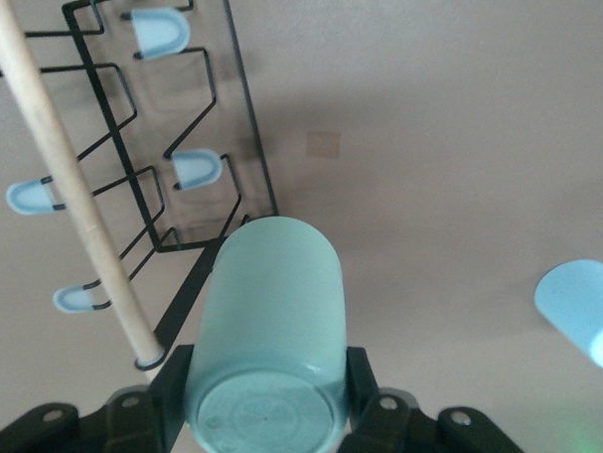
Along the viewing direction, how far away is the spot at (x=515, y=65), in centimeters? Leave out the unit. 31.1
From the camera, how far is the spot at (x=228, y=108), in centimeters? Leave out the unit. 33.6
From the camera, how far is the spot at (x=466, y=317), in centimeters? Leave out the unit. 41.8
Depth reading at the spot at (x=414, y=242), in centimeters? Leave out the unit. 38.4
